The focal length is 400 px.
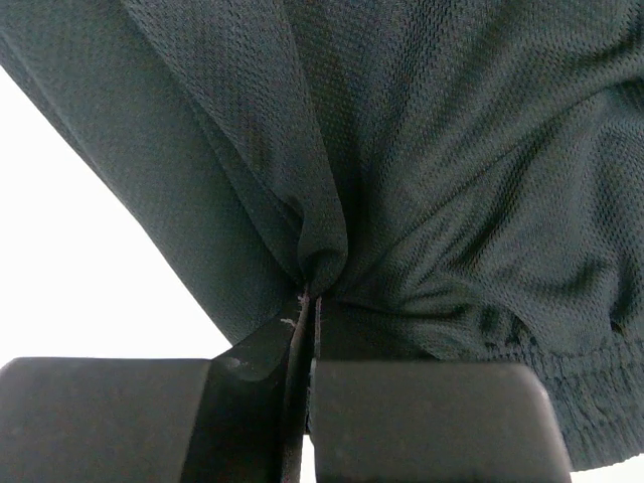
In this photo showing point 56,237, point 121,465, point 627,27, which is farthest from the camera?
point 56,237

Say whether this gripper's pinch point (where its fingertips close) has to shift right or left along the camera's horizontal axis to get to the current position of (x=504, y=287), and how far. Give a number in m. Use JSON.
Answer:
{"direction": "right", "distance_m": 0.065}

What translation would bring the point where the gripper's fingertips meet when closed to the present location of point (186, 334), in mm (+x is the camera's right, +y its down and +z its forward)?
(-53, 20, 12)

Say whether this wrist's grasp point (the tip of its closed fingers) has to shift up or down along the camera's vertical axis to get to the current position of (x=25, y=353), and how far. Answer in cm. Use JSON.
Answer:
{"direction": "down", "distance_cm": 2.5}

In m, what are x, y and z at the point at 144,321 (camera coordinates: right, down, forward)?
(-0.073, 0.032, 0.154)

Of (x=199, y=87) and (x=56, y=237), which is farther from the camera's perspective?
(x=56, y=237)

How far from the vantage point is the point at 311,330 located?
0.347 ft

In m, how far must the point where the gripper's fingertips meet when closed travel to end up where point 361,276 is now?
0.021

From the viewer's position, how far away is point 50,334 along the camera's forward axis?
148 millimetres

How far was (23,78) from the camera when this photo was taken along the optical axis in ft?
0.335

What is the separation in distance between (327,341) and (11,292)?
0.394 ft

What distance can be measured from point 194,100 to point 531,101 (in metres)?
0.097

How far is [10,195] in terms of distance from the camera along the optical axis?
0.119m

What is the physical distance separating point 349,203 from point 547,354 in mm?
93

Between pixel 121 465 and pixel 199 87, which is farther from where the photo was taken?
pixel 199 87

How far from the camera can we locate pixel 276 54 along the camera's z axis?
4.17 inches

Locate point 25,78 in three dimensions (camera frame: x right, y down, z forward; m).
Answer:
(-0.080, -0.042, 0.102)

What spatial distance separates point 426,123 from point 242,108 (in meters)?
0.053

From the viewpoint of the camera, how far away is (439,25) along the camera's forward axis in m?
0.103

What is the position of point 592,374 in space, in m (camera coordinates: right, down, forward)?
(0.099, 0.052, 0.148)

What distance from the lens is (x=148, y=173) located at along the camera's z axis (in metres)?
0.114

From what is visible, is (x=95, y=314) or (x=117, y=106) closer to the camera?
(x=117, y=106)

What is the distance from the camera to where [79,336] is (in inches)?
5.95

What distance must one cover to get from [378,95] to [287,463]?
0.096 metres

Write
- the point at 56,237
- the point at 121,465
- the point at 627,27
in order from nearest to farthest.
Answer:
the point at 121,465 → the point at 627,27 → the point at 56,237

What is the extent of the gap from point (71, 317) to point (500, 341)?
0.159 metres

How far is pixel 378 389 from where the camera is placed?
3.2cm
